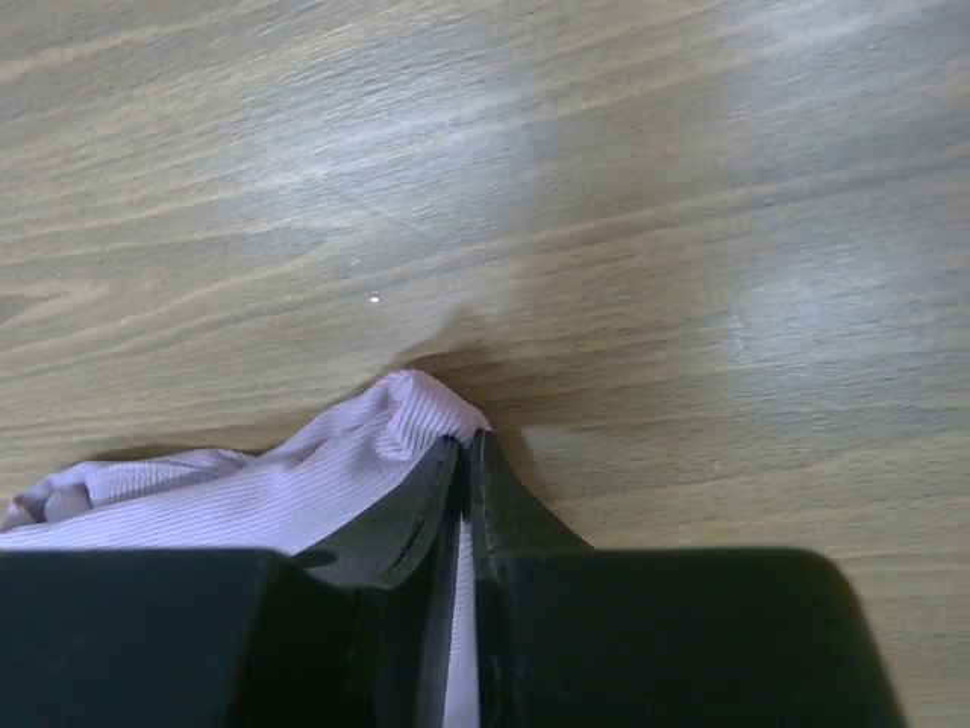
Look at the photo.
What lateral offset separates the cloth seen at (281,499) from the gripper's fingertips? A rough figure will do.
My estimate is 6cm left.

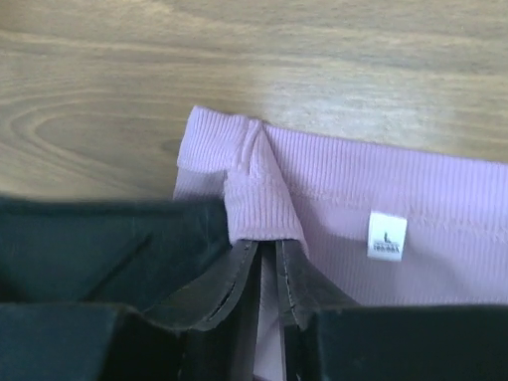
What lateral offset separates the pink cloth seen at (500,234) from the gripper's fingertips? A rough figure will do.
My estimate is 7cm right.

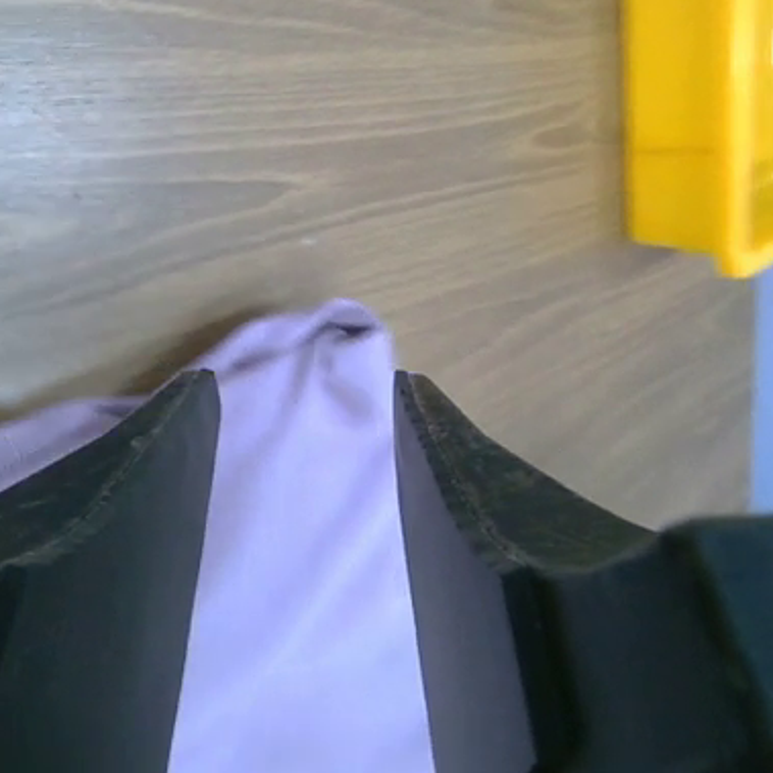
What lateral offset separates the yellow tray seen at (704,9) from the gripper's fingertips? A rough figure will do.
My estimate is 17cm right.

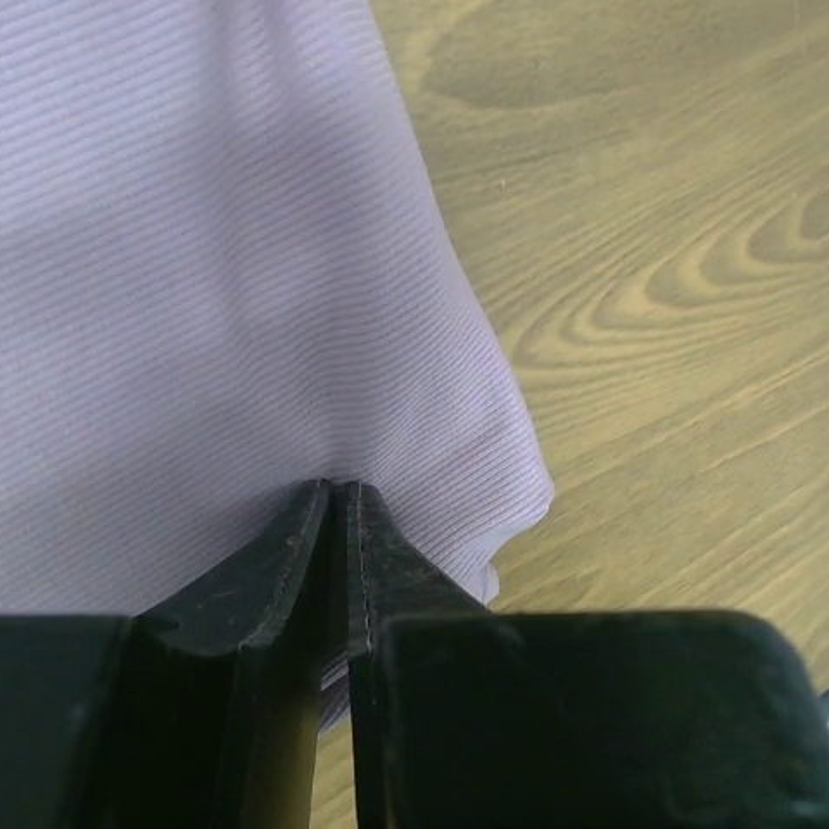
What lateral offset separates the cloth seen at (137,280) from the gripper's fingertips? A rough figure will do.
My estimate is 4cm left.

